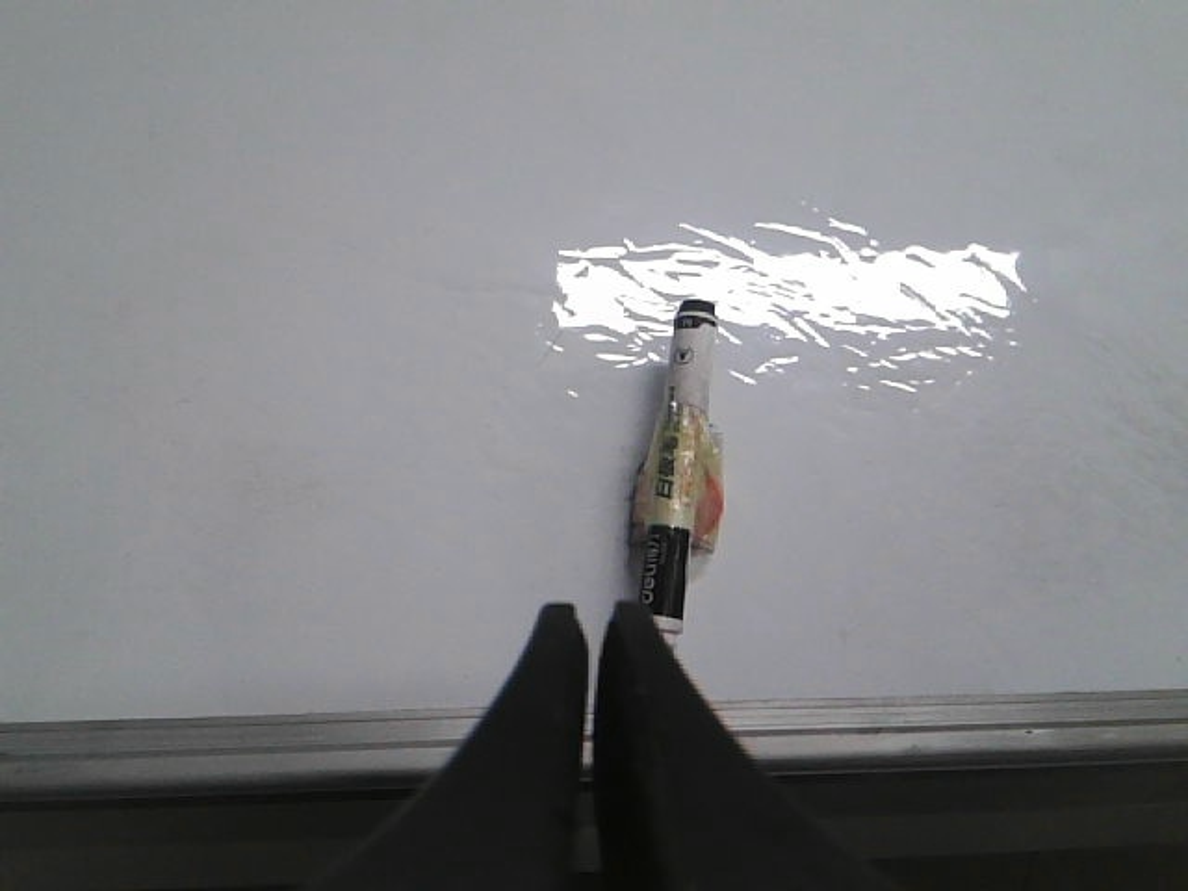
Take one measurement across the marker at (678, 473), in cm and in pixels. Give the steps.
True size: about 10.6 cm
Edge pixels: (678, 310), (678, 632)
Apparent size = 632 - 310 = 322 px
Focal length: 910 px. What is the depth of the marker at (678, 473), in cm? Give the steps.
Distance = focal length * true size / apparent size = 910 * 10.6 / 322 = 30.0 cm
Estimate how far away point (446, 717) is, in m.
0.280
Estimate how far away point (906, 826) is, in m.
0.305
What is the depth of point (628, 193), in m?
0.357
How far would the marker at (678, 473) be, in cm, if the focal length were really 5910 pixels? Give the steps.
Distance = focal length * true size / apparent size = 5910 * 10.6 / 322 = 194.6 cm
